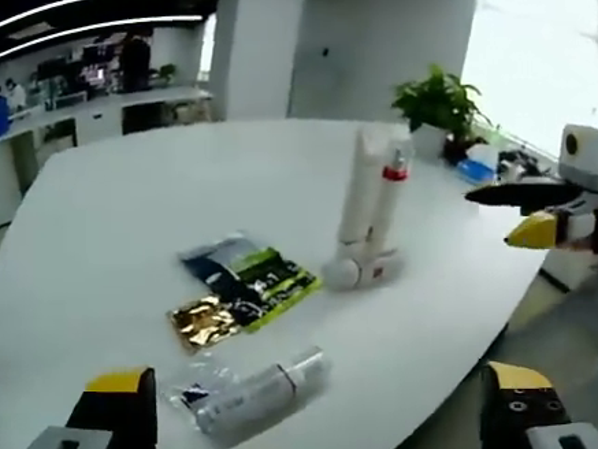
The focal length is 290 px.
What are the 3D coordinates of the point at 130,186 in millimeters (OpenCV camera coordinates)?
(-359, -86, 540)

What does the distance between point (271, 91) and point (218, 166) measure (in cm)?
249.1

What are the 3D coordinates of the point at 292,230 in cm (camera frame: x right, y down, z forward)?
(-1.0, 1.0, 45.2)

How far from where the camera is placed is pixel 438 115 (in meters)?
0.89

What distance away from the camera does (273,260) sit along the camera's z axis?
1.237 feet

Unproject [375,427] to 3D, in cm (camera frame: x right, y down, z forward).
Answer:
(6.3, 17.0, 19.3)

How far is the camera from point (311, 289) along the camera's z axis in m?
0.34

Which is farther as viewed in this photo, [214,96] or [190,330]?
[214,96]

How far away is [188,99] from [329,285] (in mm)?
2429

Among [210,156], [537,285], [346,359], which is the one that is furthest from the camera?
[537,285]

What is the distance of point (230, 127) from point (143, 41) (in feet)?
11.26

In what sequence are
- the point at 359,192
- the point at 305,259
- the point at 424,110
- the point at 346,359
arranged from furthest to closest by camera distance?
the point at 424,110 → the point at 305,259 → the point at 359,192 → the point at 346,359

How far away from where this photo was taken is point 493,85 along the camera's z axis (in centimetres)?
172.8

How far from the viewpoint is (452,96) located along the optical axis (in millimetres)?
899

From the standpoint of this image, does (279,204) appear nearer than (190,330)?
No

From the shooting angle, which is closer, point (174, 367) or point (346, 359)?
point (174, 367)

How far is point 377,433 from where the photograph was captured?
189 millimetres

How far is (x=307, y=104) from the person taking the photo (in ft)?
11.21

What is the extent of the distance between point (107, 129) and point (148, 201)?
6.289ft

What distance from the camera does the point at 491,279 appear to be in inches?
15.27

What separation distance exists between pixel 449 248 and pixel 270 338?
354 mm

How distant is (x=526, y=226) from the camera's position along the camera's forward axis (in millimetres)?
177

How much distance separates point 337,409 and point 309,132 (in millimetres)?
1034
